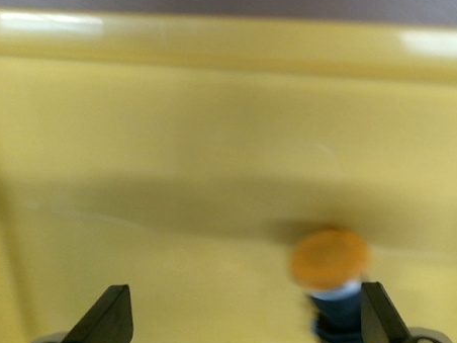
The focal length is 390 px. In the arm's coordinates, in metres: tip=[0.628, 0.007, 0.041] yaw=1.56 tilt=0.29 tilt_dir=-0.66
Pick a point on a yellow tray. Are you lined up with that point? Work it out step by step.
Yellow tray: at (156, 154)
Going straight down, the gripper lands at: (265, 233)
Offset right in the image ~ -0.055 m
Offset up in the image ~ 0.042 m
Image right, in the arm's axes = (cos(yaw), sin(yaw)) = (cos(1.56), sin(1.56)) = (0.011, 1.000)
Image up, in the arm's axes = (-sin(yaw), cos(yaw)) = (-1.000, 0.011)
Move = offset right * image right + offset up * image up = -0.055 * (0.011, 1.000) + 0.042 * (-1.000, 0.011) = (-0.043, -0.055) m
New position = tip + move = (0.628, 0.007) + (-0.043, -0.055) = (0.585, -0.048) m
Distance to move = sqrt((-0.043)**2 + (-0.055)**2) = 0.070 m
Lined up (within 0.02 m)? 0.070 >= 0.02, so no
